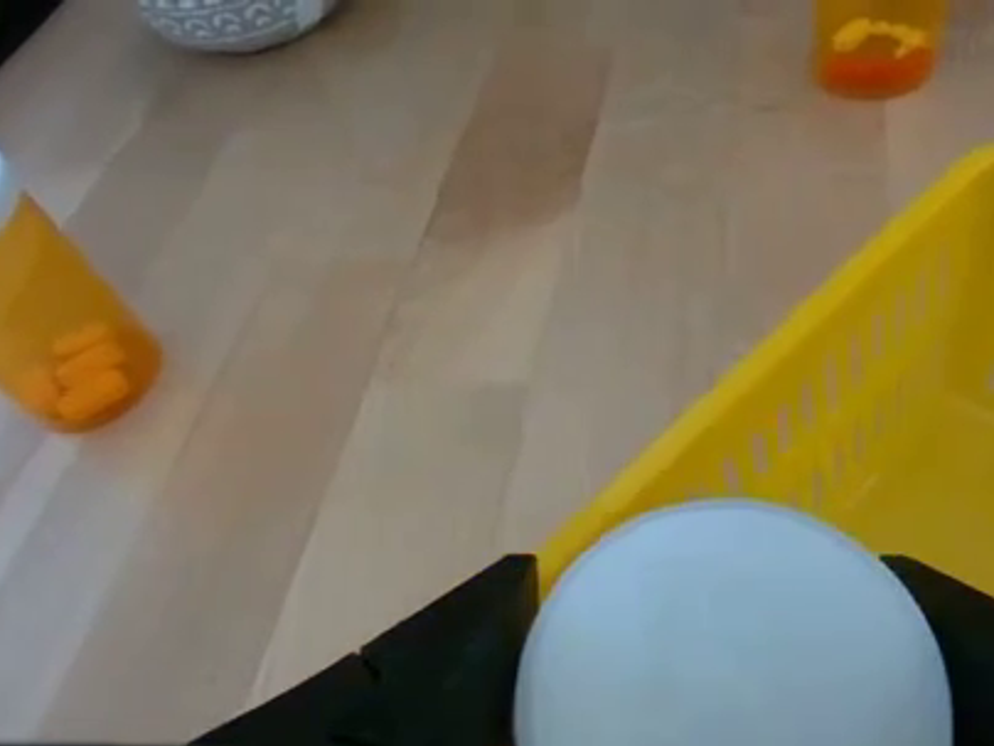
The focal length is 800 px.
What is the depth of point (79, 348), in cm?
20.5
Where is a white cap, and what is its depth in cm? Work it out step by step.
Position in the image: (731, 690)
Endpoints: (515, 693), (950, 693)
Apparent span = 950 − 515 = 435 px
Actual span ≈ 4.3 cm
Depth = focal length × actual span ÷ apparent span = 800 × 4.3 ÷ 435 = 7.9 cm
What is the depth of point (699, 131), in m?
0.25
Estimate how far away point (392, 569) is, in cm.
18.0
